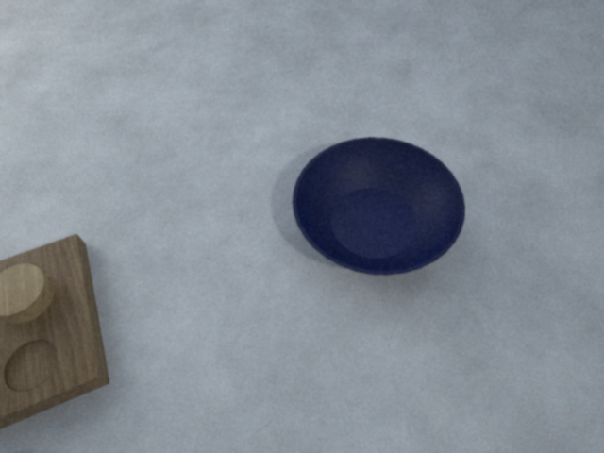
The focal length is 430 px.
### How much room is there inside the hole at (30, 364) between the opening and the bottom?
0.004 m

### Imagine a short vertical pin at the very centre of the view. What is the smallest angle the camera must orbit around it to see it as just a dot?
33 deg

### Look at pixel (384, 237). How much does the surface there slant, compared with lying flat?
0 deg

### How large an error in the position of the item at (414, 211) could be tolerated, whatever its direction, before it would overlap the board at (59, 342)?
0.162 m

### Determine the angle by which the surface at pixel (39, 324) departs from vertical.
90 deg

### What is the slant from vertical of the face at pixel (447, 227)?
33 deg

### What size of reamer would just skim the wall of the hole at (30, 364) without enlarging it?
0.035 m

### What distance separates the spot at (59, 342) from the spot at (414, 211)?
0.283 m

